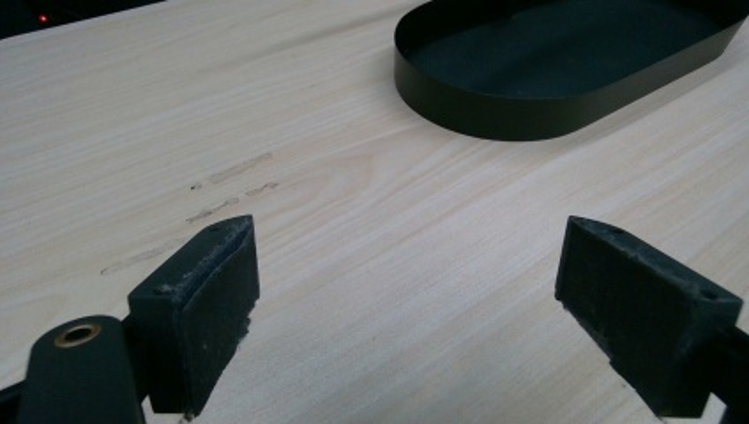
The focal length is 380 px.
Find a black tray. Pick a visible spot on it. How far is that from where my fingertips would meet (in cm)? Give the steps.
Where the fingertips would meet: at (407, 237), depth ≈ 11.4 cm
Black tray: at (530, 106), depth ≈ 22.7 cm
Ahead = object depth − fingertip depth = 22.7 − 11.4 = 11.3 cm
Right of the fingertips ≈ 8.3 cm
Down from the fingertips ≈ -7.0 cm
Straight-line distance = √(ahead² + right² + down²) = √(11.3² + 8.3² + (-7.0)²) = 15.7 cm
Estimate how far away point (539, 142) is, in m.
0.244
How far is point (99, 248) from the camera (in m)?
0.205
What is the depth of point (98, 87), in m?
0.306
